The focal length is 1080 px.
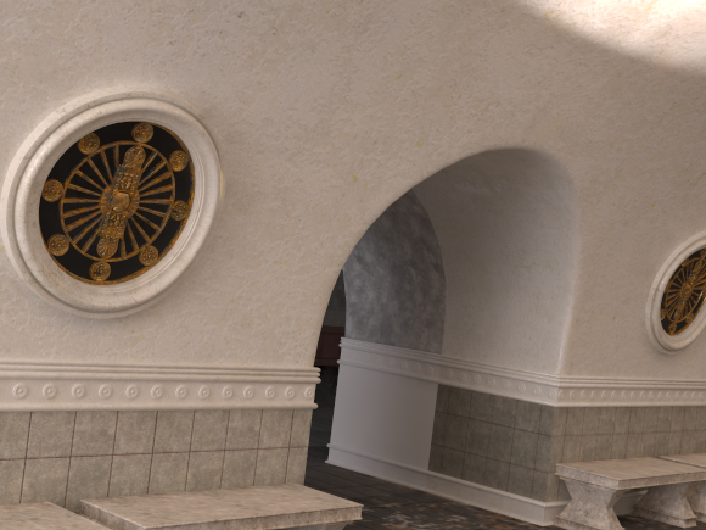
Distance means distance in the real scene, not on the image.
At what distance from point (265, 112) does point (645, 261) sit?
4.47 metres

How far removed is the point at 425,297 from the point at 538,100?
10.4 ft

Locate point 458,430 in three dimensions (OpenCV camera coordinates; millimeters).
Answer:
(926, 1454, 9438)

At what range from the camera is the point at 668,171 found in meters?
8.51

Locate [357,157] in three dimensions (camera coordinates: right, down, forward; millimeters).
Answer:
(28, -644, 6499)

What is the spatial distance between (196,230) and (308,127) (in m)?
0.87

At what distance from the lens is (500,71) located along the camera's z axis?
6.62 metres

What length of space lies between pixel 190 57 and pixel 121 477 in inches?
89.5

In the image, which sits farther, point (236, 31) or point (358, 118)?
point (358, 118)

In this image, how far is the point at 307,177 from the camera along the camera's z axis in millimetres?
6345

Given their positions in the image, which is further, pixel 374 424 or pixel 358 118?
pixel 374 424

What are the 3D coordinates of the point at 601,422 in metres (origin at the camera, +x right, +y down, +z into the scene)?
(2.15, 1.36, 9.23)

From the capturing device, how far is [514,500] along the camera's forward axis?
8.94 m

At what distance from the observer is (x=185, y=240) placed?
590cm

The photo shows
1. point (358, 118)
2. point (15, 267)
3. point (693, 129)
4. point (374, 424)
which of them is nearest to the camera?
point (15, 267)

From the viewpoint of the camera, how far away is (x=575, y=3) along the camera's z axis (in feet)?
20.6

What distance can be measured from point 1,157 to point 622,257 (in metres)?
5.42

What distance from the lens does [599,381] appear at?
9.12 metres

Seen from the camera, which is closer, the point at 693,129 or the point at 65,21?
the point at 65,21

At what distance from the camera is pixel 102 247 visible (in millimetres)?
5626

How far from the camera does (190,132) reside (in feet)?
18.4

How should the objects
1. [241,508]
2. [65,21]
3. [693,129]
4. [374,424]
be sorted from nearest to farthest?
1. [65,21]
2. [241,508]
3. [693,129]
4. [374,424]

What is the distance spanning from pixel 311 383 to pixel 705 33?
344cm
